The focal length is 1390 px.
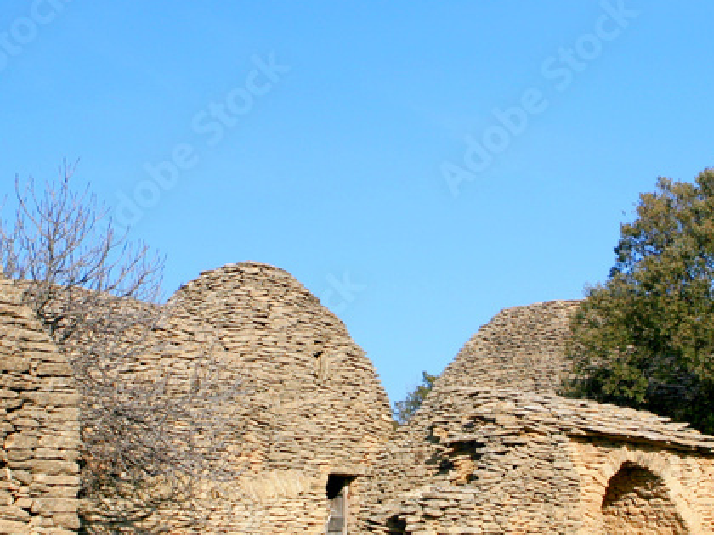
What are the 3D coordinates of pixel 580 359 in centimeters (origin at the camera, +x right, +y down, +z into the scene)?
(480, 196, 3012)

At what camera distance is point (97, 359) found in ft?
74.9

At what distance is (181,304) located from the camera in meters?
26.0

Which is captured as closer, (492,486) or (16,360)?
(16,360)

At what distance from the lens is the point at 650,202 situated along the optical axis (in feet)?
98.8

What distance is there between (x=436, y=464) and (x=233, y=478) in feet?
13.3

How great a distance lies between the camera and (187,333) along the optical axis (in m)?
25.6

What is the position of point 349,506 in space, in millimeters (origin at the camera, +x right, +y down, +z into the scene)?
(-140, 4334, 25570)

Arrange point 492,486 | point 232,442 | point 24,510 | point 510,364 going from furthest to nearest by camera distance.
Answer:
point 510,364 > point 232,442 > point 492,486 > point 24,510

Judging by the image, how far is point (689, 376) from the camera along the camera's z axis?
93.4 feet

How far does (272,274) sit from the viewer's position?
2655 cm

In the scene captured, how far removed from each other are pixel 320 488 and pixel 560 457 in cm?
591

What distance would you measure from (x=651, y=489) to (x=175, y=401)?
820 cm

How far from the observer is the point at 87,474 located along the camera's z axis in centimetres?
2253

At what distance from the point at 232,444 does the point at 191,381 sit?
4.39 feet

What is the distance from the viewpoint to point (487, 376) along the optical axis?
35.6 meters

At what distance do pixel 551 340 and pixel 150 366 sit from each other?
12.9m

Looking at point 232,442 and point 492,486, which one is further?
point 232,442

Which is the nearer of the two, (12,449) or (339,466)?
(12,449)

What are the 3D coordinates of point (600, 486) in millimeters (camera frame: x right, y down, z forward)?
(3842, 3441, 22209)

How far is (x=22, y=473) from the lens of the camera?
16829 mm

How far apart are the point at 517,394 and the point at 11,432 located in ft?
29.0

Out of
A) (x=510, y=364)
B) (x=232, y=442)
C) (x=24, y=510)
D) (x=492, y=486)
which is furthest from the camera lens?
(x=510, y=364)
